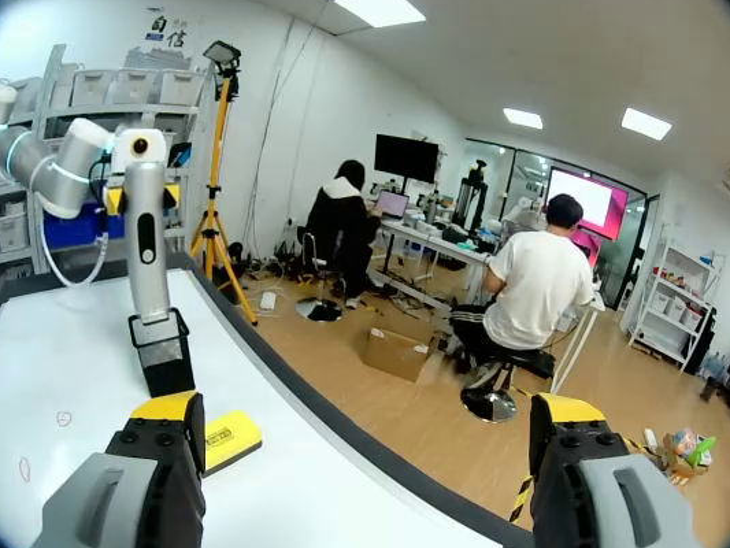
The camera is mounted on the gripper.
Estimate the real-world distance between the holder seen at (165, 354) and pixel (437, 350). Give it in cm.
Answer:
Somewhere around 193.6 cm.
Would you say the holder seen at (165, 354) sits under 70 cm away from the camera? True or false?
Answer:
true
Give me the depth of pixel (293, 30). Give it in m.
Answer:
It's 2.044 m away.
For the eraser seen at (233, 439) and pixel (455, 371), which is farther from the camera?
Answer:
Pixel (455, 371) is deeper.
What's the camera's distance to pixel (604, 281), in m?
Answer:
About 4.069 m from the camera.
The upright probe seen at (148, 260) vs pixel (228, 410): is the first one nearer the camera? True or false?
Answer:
true
